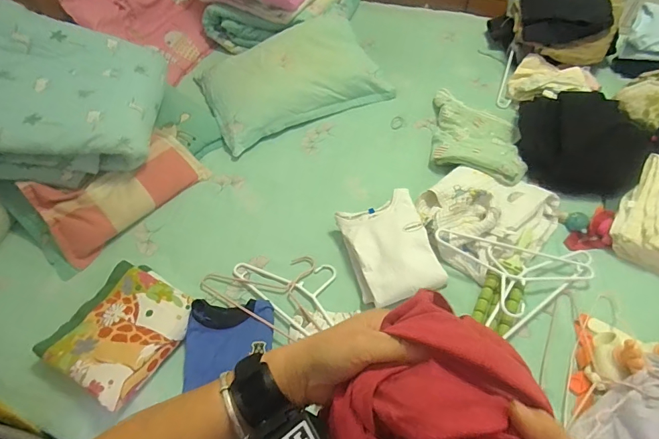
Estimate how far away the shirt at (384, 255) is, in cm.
97.6
